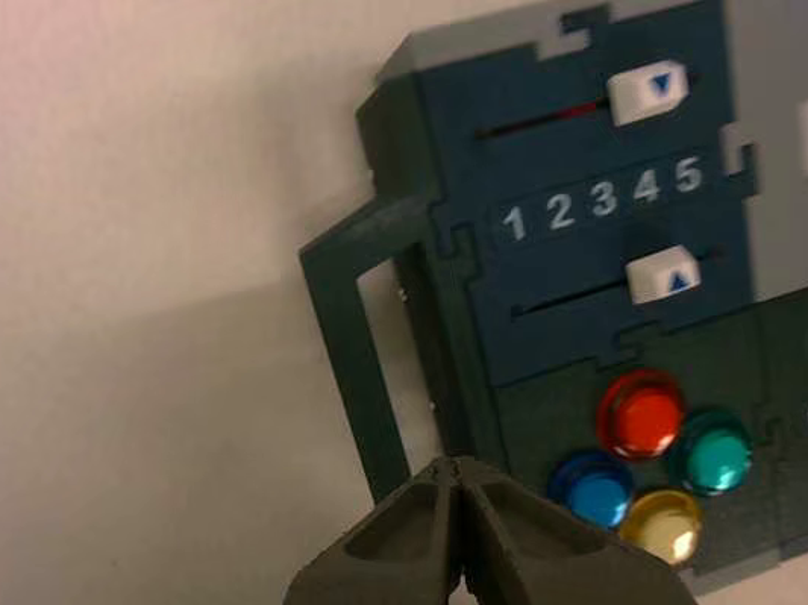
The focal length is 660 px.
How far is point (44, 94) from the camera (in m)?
0.252
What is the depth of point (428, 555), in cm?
9.1
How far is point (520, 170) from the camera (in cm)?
20.5
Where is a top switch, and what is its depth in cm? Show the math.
Position in the image: (648, 90)
Endpoints: (641, 66), (655, 115)
Apparent size = √((655 − 641)² + (115 − 66)²) = 51 px
True size ≈ 1.4 cm
Distance from the camera = focal length × true size ÷ apparent size = 660 × 1.4 ÷ 51 = 18.1 cm
